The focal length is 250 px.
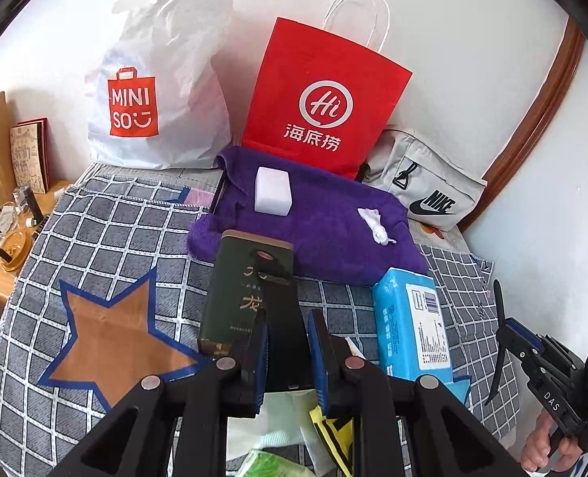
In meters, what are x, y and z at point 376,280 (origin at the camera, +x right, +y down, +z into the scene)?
(0.114, 0.057, 0.325)

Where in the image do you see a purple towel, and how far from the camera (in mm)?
(324, 232), 376 mm

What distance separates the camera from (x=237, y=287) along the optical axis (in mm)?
210

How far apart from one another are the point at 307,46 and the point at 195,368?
42.5cm

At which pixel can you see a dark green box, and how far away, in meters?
[240, 296], 0.205 meters

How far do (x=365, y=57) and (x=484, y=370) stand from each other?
22.76 inches

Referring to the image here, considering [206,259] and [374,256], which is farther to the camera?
[374,256]

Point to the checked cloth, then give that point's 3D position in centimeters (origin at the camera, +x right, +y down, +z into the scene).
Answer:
(104, 224), at (-25.3, -2.3, 25.9)

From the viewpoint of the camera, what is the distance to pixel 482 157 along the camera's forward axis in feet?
1.820

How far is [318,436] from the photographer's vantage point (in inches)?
6.85

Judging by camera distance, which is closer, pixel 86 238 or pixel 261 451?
pixel 261 451

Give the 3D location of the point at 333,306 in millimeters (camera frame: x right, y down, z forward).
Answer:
(51, 86, 301)

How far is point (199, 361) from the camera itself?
0.677 feet

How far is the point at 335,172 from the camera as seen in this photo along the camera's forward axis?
44.9 centimetres

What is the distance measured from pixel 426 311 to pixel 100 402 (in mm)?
383

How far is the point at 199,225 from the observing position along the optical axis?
26.8cm

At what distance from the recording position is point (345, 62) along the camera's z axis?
0.292 m

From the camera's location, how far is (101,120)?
0.249 meters

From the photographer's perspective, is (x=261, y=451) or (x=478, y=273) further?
(x=478, y=273)

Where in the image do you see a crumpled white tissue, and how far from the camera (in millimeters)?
(376, 224), 417 millimeters

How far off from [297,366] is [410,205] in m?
0.476

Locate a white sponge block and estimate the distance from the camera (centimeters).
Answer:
[273, 191], 35.6 centimeters

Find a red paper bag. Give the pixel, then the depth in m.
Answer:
(324, 104), 0.348 m
